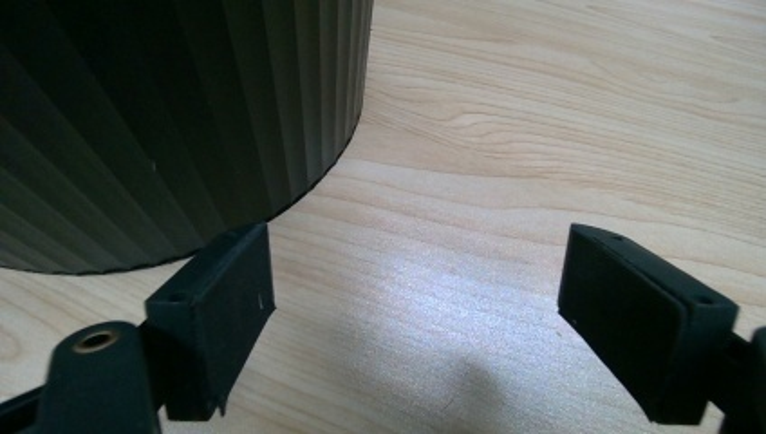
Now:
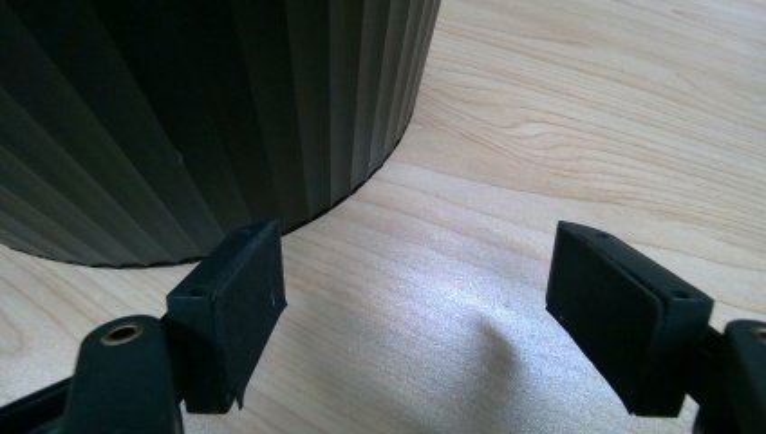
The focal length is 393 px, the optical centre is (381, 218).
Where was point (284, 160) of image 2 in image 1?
[244, 161]
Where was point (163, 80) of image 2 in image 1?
[134, 101]
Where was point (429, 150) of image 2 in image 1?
[377, 146]
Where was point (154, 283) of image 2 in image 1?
[138, 284]
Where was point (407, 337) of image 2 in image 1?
[367, 306]
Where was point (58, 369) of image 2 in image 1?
hidden
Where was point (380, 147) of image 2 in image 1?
[331, 146]
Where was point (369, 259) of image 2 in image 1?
[330, 244]
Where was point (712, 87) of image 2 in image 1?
[621, 71]
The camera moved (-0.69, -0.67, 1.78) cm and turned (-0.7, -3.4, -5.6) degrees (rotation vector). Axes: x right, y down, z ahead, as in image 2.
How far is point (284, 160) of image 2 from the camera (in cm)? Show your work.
Same point in image 1: (244, 161)
Lens distortion: small
Corrected for the turn = (244, 161) rotated by (0.7, 3.4, 5.6) degrees = (276, 145)
Disparity in y = 145 - 160 = -15 px
Pixels from centre = 145 - 218 = -73 px
Depth = (focal length × move down - pixels from centre × move ahead) / disparity = (393 × (-0.67) - (-73) × 1.78) / (-15) = (-263.31 - (-129.94)) / (-15) = -133.37 / (-15) = 8.9 cm
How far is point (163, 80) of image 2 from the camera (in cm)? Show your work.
Same point in image 1: (134, 101)
Lens distortion: small
Corrected for the turn = (134, 101) rotated by (0.7, 3.4, 5.6) degrees = (177, 78)
Disparity in x = 177 - 163 = 14 px
Pixels from centre = 177 - 381 = -204 px
Depth = (focal length × move right - pixels from centre × move ahead) / disparity = (393 × (-0.69) - (-204) × 1.78) / 14 = (-271.17 - (-363.12)) / 14 = 91.95 / 14 = 6.6 cm
